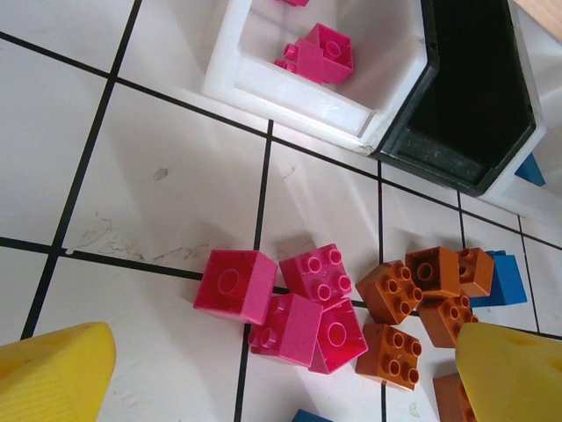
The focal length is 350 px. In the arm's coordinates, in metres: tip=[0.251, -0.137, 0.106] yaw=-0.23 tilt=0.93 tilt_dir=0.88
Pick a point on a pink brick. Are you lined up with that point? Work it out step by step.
Pink brick: at (314, 274)
Going straight down, the gripper lands at: (183, 338)
Offset right in the image ≈ 0.067 m
Offset up in the image ≈ 0.035 m
Image right, in the arm's axes = (cos(yaw), sin(yaw)) = (cos(-0.23), sin(-0.23)) = (0.974, -0.228)
Image up, in the arm's axes = (-sin(yaw), cos(yaw)) = (0.228, 0.974)
Move = offset right * image right + offset up * image up = 0.067 * (0.974, -0.228) + 0.035 * (0.228, 0.974) = (0.073, 0.019) m
Target = tip + move = (0.251, -0.137) + (0.073, 0.019) = (0.324, -0.118) m
Distance to move = sqrt(0.073^2 + 0.019^2) = 0.075 m
Lined up (within 0.02 m)? 0.075 >= 0.02, so no
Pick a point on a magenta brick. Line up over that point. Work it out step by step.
Magenta brick: at (239, 277)
Going straight down, the gripper lands at: (183, 338)
Offset right in the image ≈ 0.017 m
Offset up in the image ≈ 0.028 m
Image right, in the arm's axes = (cos(yaw), sin(yaw)) = (cos(-0.23), sin(-0.23)) = (0.974, -0.228)
Image up, in the arm's axes = (-sin(yaw), cos(yaw)) = (0.228, 0.974)
Move = offset right * image right + offset up * image up = 0.017 * (0.974, -0.228) + 0.028 * (0.228, 0.974) = (0.023, 0.023) m
Target = tip + move = (0.251, -0.137) + (0.023, 0.023) = (0.274, -0.114) m
Distance to move = sqrt(0.023^2 + 0.023^2) = 0.033 m
Lined up before moving (within 0.02 m)? 0.033 >= 0.02, so no
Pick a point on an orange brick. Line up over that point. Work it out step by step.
Orange brick: at (389, 292)
Going straight down, the gripper lands at: (183, 338)
Offset right in the image ≈ 0.121 m
Offset up in the image ≈ 0.027 m
Image right, in the arm's axes = (cos(yaw), sin(yaw)) = (cos(-0.23), sin(-0.23)) = (0.974, -0.228)
Image up, in the arm's axes = (-sin(yaw), cos(yaw)) = (0.228, 0.974)
Move = offset right * image right + offset up * image up = 0.121 * (0.974, -0.228) + 0.027 * (0.228, 0.974) = (0.124, -0.001) m
Target = tip + move = (0.251, -0.137) + (0.124, -0.001) = (0.375, -0.138) m
Distance to move = sqrt(0.124^2 + (-0.001)^2) = 0.124 m
Lined up before moving (within 0.02 m)? 0.124 >= 0.02, so no
